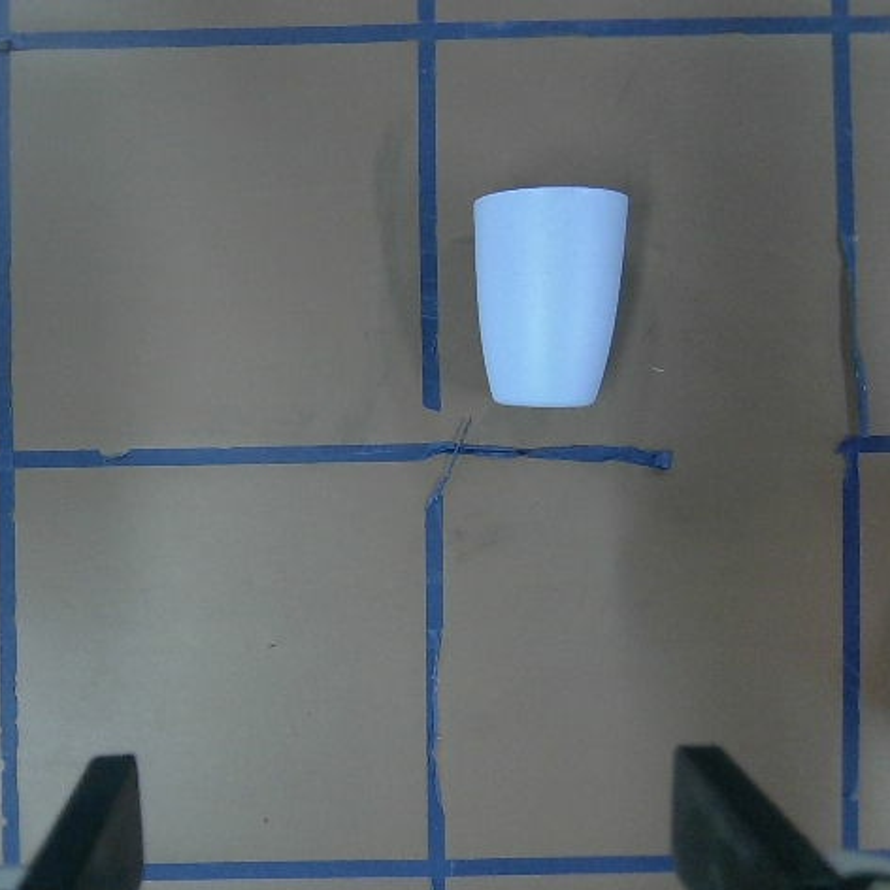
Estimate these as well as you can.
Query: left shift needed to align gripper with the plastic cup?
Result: no
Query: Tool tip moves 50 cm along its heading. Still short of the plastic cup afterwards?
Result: no
